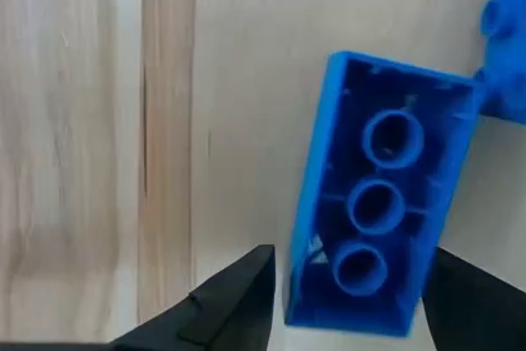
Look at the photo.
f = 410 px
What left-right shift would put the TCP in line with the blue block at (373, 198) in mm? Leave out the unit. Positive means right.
+3
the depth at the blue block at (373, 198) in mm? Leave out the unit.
97
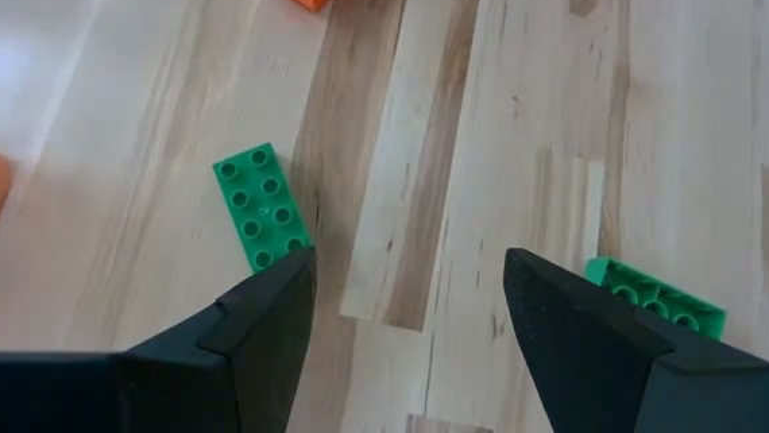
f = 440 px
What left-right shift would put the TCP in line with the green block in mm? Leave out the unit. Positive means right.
-69
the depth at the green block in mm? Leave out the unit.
214
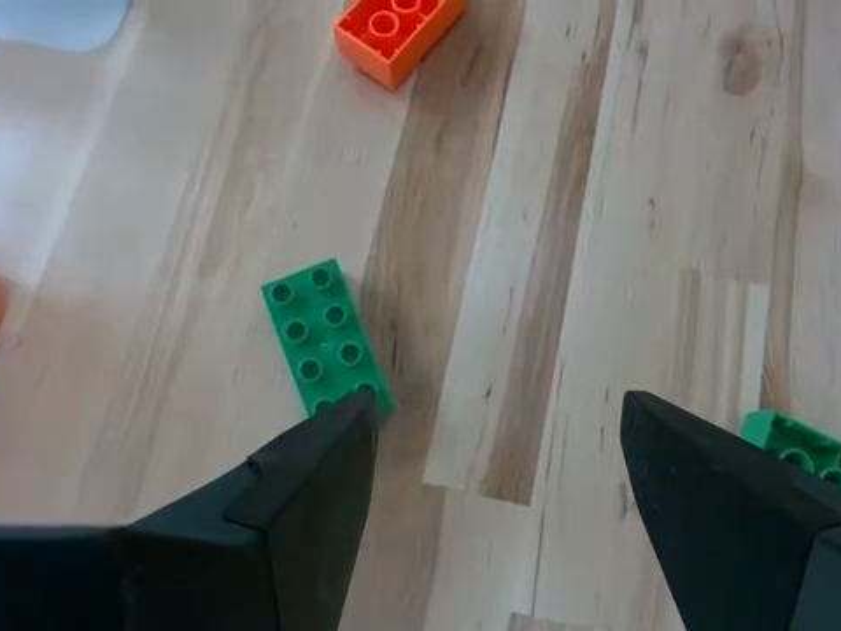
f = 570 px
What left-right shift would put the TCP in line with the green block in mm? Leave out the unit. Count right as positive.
-61
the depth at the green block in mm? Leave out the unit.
218
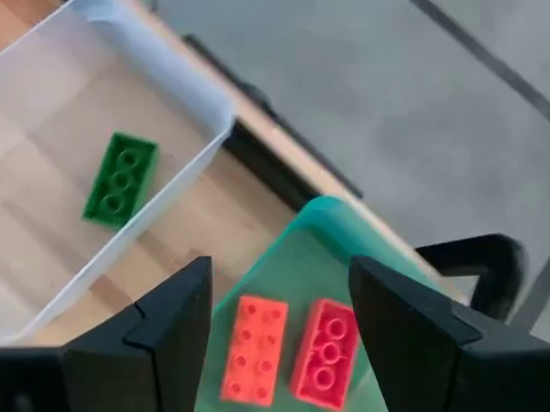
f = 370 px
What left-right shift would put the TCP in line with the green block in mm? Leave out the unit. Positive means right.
-98
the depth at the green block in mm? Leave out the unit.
250
